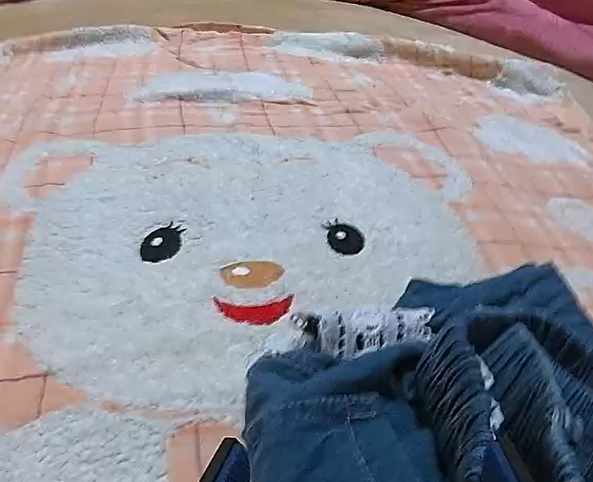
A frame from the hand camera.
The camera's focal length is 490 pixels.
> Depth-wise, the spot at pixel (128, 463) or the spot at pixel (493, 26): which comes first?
The spot at pixel (128, 463)
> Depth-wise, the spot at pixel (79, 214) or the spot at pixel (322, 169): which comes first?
The spot at pixel (79, 214)
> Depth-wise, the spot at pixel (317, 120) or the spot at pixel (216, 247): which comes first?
The spot at pixel (216, 247)
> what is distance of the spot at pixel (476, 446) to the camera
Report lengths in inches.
5.5 inches
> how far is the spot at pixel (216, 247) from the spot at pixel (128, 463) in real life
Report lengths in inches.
5.6 inches
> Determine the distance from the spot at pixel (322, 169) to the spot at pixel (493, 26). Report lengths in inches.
27.2 inches
